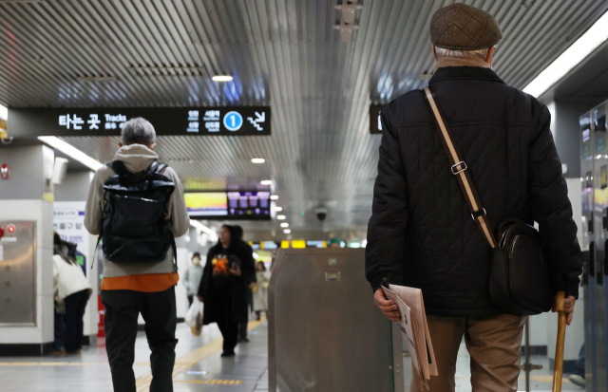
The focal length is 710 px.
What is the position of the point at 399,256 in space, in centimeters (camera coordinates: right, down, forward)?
(30, 19, 225)

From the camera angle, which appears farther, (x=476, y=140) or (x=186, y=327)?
(x=186, y=327)

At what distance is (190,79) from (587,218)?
17.4ft

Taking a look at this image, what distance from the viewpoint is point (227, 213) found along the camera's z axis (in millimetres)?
18406

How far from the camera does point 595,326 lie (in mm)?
5191

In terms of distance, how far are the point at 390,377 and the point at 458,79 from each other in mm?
1921

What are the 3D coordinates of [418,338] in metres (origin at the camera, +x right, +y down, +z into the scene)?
(0.34, 0.42, 2.11)

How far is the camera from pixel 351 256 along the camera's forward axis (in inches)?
151

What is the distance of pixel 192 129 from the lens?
967cm

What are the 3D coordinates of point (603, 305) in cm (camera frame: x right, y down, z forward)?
(212, 77, 505)

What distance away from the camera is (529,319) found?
546 centimetres

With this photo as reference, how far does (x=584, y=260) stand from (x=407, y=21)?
2.88 meters

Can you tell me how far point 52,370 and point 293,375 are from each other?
16.9ft

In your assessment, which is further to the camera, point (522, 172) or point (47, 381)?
point (47, 381)

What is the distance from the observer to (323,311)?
3838mm

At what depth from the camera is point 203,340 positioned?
41.0ft

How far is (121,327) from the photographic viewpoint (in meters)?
3.69

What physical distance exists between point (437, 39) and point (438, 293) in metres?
0.87

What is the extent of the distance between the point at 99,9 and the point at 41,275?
5605 mm

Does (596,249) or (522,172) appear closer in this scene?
(522,172)

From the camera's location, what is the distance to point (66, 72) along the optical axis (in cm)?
848

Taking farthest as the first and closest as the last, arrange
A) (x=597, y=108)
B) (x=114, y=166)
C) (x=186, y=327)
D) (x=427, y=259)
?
(x=186, y=327)
(x=597, y=108)
(x=114, y=166)
(x=427, y=259)

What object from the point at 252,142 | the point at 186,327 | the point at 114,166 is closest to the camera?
the point at 114,166
